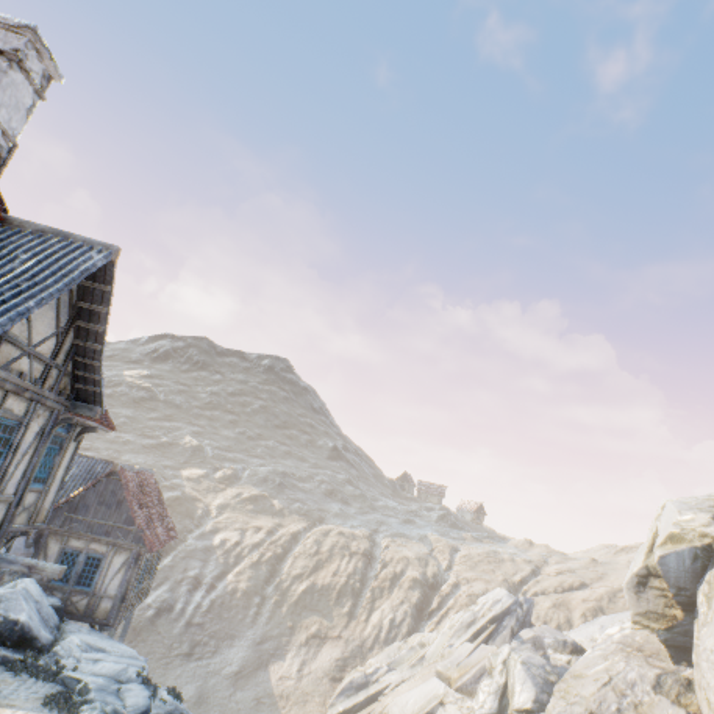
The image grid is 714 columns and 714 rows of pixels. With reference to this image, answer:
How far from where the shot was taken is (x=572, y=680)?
29231 millimetres

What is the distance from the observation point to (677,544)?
93.7 ft

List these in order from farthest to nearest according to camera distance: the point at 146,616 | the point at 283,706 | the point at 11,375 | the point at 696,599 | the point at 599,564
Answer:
1. the point at 599,564
2. the point at 146,616
3. the point at 283,706
4. the point at 696,599
5. the point at 11,375

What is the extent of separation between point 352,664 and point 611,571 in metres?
37.8

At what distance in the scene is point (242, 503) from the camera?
67930 mm

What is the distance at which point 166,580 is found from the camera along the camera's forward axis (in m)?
47.2

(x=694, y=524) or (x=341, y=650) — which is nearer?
(x=694, y=524)

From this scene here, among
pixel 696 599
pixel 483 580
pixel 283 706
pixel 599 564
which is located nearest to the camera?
pixel 696 599

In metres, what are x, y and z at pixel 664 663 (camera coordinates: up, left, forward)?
(-17.24, -17.38, 26.89)

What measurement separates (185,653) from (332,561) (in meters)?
19.2

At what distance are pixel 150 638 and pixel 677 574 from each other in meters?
38.2

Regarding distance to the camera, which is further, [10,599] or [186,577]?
[186,577]

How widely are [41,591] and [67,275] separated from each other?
1555cm

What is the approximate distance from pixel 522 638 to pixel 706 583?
14.2 meters

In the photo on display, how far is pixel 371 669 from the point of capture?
40352 mm

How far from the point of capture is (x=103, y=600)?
21093 mm

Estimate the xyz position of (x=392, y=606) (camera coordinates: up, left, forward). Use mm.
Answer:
(-24724, -3779, 49368)

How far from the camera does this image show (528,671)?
30.5m

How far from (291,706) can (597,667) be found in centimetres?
2173

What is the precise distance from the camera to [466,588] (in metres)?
53.3

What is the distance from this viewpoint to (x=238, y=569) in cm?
5173

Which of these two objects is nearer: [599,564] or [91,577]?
[91,577]

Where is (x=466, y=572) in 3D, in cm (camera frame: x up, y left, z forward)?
(-2570, -1325, 5873)
